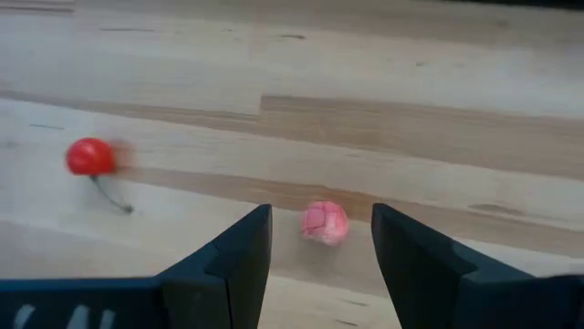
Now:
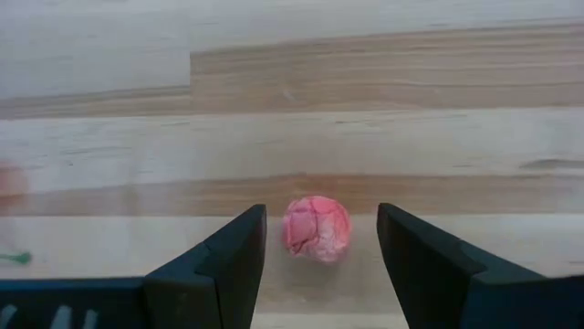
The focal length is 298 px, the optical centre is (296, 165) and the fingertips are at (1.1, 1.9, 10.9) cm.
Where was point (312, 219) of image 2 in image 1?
[322, 214]
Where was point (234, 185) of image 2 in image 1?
[275, 185]
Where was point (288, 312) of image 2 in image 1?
[296, 278]
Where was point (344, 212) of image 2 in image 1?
[344, 215]
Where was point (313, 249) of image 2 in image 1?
[320, 233]
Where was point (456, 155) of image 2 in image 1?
[429, 191]
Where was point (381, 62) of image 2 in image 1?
[389, 121]
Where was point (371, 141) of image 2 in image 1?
[372, 171]
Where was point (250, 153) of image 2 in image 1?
[289, 166]
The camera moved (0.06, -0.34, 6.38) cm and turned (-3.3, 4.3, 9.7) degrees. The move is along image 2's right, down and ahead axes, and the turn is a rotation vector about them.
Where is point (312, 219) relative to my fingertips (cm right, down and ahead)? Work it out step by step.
In image 1: (322, 214)
Lens distortion: small
Corrected for the turn = (322, 214) rotated by (3.3, -4.3, -9.7) degrees = (306, 193)
Shift in y = 193 - 219 = -26 px
Pixels from centre = 193 - 165 = 28 px
Depth = (focal length * move down - pixels from centre * move ahead) / shift = (298 * (-0.34) - 28 * 6.38) / (-26) = (-101.32 - 178.64) / (-26) = -279.96 / (-26) = 10.8 cm
Right of the camera = (x - centre x) * depth / focal length = (312 - 296) * 10.8 / 298 = 0.6 cm
Down from the camera = (y - centre y) * depth / focal length = (219 - 165) * 10.8 / 298 = 2.0 cm
Offset = (right, down, depth) - fingertips = (0.6, 2.0, 10.8) - (1.1, 1.9, 10.9) = (-0.5, 0.1, -0.1) cm
Would the fingertips close on that exact spot? yes
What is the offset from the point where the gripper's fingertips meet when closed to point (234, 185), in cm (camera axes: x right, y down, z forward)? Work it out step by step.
In image 1: (275, 185)
Lens distortion: small
Corrected for the turn = (275, 185) rotated by (3.3, -4.3, -9.7) degrees = (255, 173)
Shift in x = 255 - 234 = 21 px
Pixels from centre = 255 - 296 = -41 px
Depth = (focal length * move right - pixels from centre * move ahead) / shift = (298 * 0.06 - (-41) * 6.38) / 21 = (17.88 - (-261.58)) / 21 = 279.46 / 21 = 13.3 cm
Right of the camera = (x - centre x) * depth / focal length = (234 - 296) * 13.3 / 298 = -2.8 cm
Down from the camera = (y - centre y) * depth / focal length = (185 - 165) * 13.3 / 298 = 0.9 cm
Offset = (right, down, depth) - fingertips = (-2.8, 0.9, 13.3) - (1.1, 1.9, 10.9) = (-3.9, -1.0, 2.4) cm
Would the fingertips close on that exact spot? no
